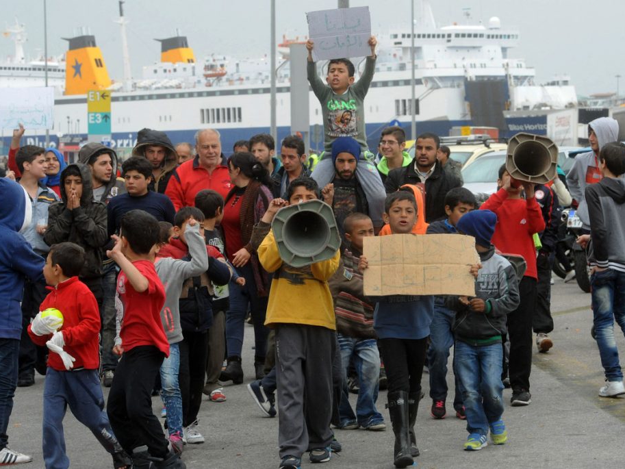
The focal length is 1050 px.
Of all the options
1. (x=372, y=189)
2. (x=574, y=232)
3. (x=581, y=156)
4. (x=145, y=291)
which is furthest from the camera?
(x=574, y=232)

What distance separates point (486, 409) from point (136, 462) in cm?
218

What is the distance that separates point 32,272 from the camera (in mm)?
6558

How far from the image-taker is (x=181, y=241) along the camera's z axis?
268 inches

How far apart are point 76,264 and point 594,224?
3.99 meters

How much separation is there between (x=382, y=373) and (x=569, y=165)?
38.4 ft

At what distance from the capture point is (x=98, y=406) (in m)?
5.93

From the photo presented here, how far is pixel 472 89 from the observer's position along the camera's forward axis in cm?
7686

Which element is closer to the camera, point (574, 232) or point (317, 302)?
point (317, 302)

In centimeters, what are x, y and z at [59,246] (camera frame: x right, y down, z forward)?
(-144, 7, 600)

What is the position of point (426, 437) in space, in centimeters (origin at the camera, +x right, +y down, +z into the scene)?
(74, 132, 684)

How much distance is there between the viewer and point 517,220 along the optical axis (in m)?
7.84

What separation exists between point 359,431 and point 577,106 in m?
60.5

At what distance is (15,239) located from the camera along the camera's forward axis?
6.55m

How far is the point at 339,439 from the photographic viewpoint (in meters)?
6.81

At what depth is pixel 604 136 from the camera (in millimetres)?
8640

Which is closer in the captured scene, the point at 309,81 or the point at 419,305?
the point at 419,305

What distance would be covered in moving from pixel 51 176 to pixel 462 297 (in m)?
5.01

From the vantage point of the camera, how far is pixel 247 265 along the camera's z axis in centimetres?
896

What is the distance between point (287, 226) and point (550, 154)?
2491 mm

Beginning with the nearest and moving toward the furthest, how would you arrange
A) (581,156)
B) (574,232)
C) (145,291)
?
(145,291) → (581,156) → (574,232)

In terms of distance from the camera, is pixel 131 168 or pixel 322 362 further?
pixel 131 168

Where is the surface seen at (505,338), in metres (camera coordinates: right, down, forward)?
(1.30, 0.70, 7.07)
